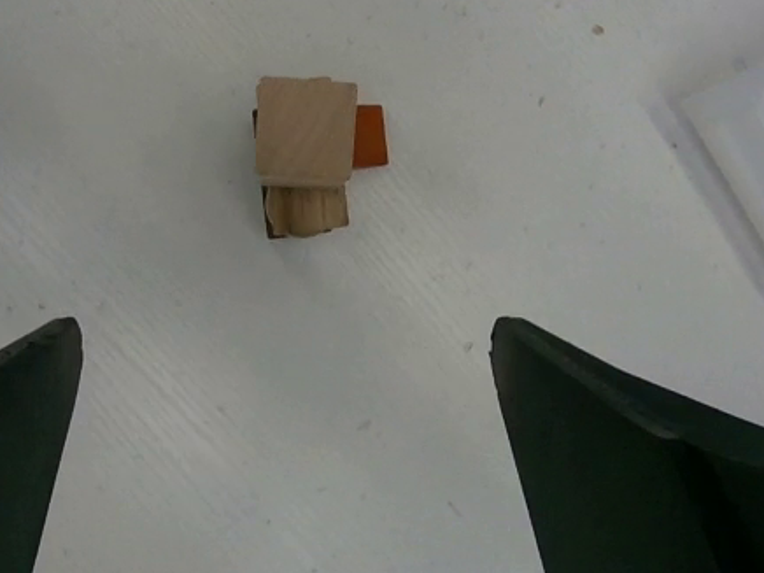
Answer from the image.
In this image, the depth of the top tan block at 305,116 is roughly 20.9 centimetres.
For the top tan block at 305,116, the width is 2.9 centimetres.
The orange block at 372,153 lies at roughly 33.0 centimetres from the camera.
